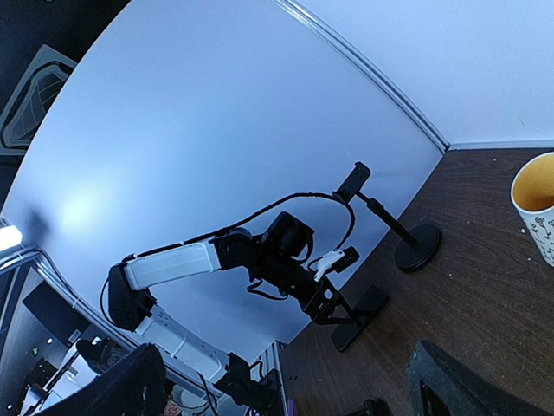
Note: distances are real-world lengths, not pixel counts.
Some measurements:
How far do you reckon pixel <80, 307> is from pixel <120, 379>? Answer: The real-world distance between pixel <80, 307> and pixel <120, 379> is approximately 86.3 cm.
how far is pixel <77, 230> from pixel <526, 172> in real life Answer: The Euclidean distance from pixel <526, 172> to pixel <77, 230> measures 95.6 cm.
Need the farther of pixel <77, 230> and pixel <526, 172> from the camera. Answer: For pixel <77, 230> versus pixel <526, 172>, the deeper object is pixel <77, 230>.
